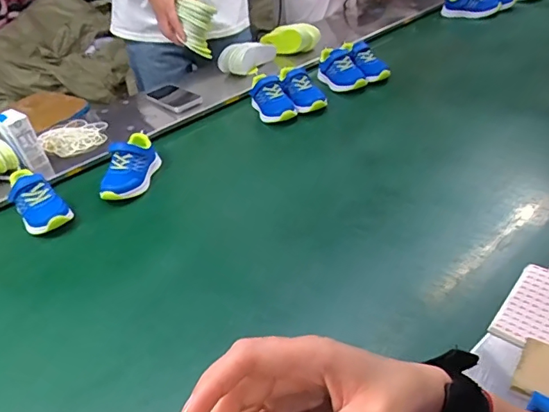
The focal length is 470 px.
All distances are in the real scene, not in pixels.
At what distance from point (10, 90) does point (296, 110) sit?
1837mm

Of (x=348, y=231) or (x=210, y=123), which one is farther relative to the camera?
(x=210, y=123)

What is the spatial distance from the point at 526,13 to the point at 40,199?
1359 mm

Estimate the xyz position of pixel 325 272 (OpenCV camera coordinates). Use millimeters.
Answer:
(70, 91, 651)

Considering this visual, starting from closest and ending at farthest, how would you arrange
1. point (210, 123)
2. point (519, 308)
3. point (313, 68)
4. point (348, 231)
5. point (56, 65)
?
point (519, 308) → point (348, 231) → point (210, 123) → point (313, 68) → point (56, 65)

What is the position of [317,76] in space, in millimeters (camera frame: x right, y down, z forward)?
(106, -323, 1185)

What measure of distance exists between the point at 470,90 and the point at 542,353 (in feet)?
2.400

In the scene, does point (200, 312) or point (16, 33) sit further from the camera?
point (16, 33)

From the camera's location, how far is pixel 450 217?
0.708m

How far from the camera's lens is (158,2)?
1.159 m

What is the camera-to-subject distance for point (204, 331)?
607 millimetres

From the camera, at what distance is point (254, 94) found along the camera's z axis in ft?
3.564

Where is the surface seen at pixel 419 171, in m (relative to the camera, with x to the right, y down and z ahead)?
(0.242, -0.058, 0.790)

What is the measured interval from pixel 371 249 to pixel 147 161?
46.1cm

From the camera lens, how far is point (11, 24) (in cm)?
238.3

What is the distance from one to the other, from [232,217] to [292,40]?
2.263ft

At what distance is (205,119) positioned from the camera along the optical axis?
110.7cm

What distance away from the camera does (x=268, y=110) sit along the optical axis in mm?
1065

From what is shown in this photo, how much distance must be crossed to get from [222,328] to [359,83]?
704mm

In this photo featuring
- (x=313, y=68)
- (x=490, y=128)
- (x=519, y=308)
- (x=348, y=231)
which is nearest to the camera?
(x=519, y=308)

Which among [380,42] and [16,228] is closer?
[16,228]

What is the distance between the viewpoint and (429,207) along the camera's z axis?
72.8 centimetres

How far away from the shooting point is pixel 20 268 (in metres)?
0.741
